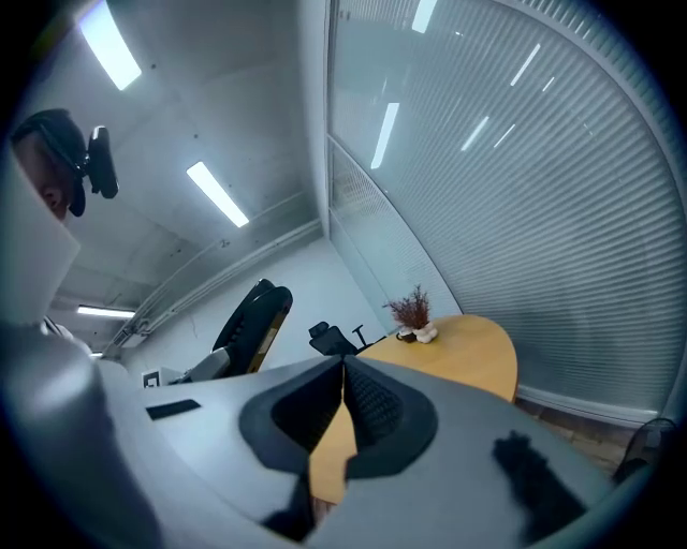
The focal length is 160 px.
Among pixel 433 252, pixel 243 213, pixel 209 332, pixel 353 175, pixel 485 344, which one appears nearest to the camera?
pixel 485 344

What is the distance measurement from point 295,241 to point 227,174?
187.4cm

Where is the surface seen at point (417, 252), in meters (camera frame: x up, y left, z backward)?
(0.139, -0.499, -1.049)

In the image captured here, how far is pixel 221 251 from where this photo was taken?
10.262 ft

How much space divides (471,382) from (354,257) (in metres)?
2.252

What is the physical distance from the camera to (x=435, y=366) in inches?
19.29

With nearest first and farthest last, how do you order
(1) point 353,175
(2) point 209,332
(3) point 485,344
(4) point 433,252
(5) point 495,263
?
(3) point 485,344 → (5) point 495,263 → (4) point 433,252 → (1) point 353,175 → (2) point 209,332

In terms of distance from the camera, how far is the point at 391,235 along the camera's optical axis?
1245 millimetres

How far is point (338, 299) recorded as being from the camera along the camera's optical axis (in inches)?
125.14

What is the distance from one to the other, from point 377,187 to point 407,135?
0.452 metres

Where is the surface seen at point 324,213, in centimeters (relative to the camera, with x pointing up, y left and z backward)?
(99.4, 32.6, -262.5)

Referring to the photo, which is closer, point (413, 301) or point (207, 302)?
point (413, 301)

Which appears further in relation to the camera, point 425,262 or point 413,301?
point 425,262

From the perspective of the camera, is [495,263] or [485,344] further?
[495,263]

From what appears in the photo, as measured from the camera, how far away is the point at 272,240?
3.266m

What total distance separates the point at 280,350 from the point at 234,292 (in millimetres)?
1589

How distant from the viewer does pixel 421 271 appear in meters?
1.109

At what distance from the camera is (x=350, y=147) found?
1046mm

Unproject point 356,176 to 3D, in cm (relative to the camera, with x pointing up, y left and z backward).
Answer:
(79.5, -10.5, -121.6)

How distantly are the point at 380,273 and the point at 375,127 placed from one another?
1434mm

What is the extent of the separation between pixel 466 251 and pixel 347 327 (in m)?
2.691

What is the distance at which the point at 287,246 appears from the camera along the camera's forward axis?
3.420 m

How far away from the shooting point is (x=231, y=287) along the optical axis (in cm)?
312.2
